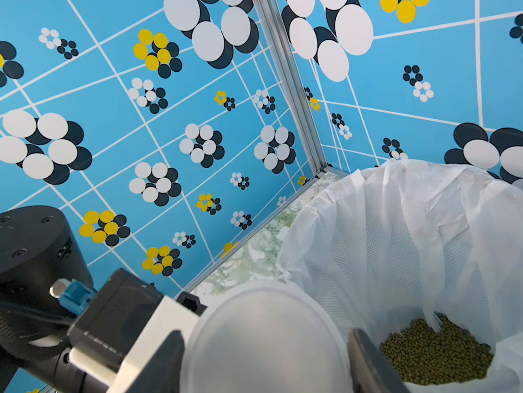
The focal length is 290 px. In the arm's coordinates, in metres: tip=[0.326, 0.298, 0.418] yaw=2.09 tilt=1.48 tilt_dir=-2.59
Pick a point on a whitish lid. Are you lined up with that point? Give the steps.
Whitish lid: pixel (264, 376)
Spot straight below the gripper: (259, 346)
Error right in the image ~ 0.003 m
Error up in the image ~ -0.011 m
Image right, in the arm's axes = (cos(yaw), sin(yaw)) = (cos(2.09), sin(2.09)) = (-0.496, 0.868)
Image up, in the arm's axes = (-sin(yaw), cos(yaw)) = (-0.868, -0.496)
Move = error right * image right + error up * image up = 0.003 * (-0.496, 0.868) + (-0.011) * (-0.868, -0.496) = (0.008, 0.008) m
New position = tip + move = (0.326, 0.298) + (0.008, 0.008) = (0.334, 0.306) m
Distance to move = sqrt(0.008**2 + 0.008**2) = 0.011 m
Lined up (within 0.02 m)? 0.011 < 0.02, so yes
